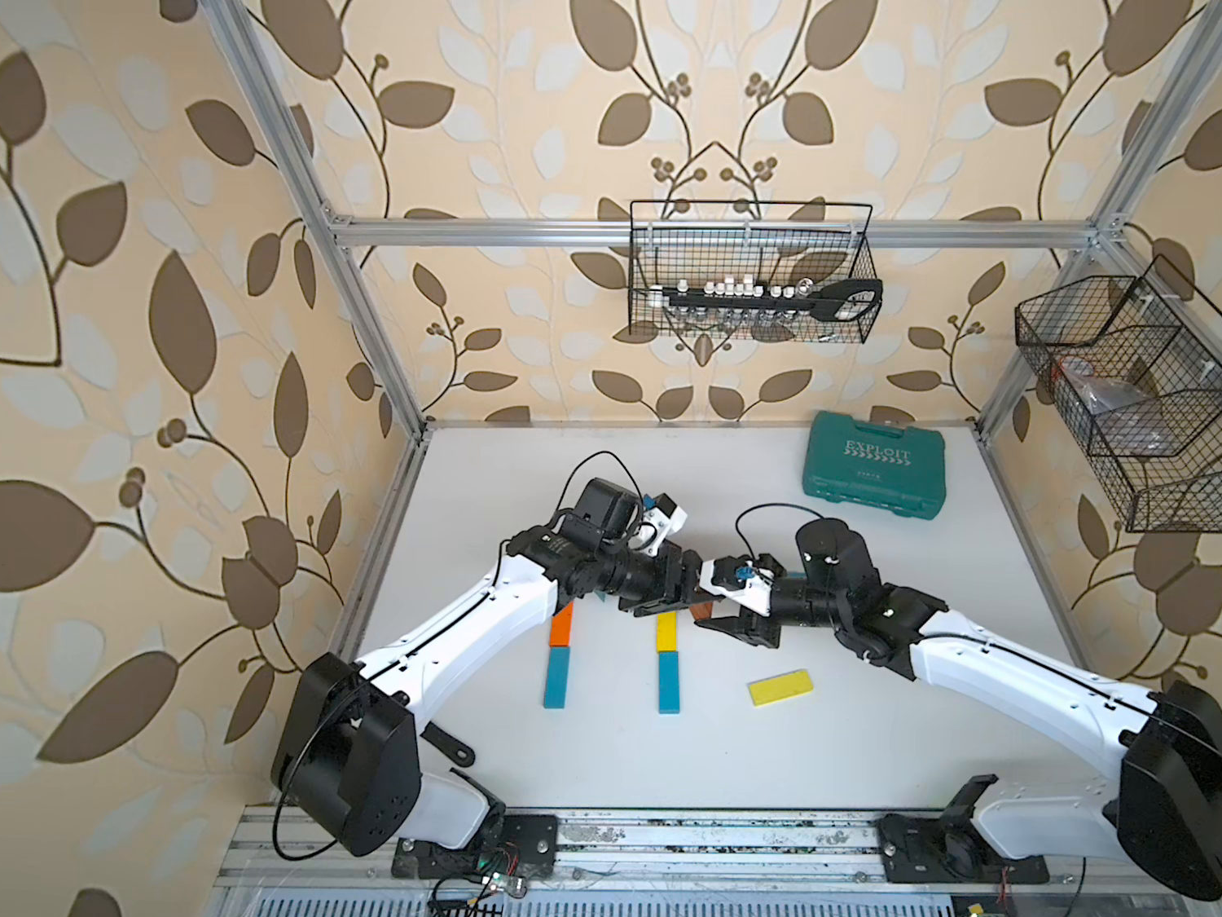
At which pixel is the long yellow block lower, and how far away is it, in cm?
(783, 686), 89.1 cm
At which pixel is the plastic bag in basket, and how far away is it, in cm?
(1119, 416), 71.2 cm
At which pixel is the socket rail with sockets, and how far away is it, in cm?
(736, 298), 83.5 cm
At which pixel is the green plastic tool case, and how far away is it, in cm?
(846, 460), 111.0 cm
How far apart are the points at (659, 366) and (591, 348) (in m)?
0.13
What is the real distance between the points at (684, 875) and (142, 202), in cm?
98.1
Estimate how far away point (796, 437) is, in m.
1.21
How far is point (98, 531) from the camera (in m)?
0.58
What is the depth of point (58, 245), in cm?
54.6
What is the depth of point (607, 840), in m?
0.76
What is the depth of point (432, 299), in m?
1.05
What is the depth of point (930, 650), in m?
0.55
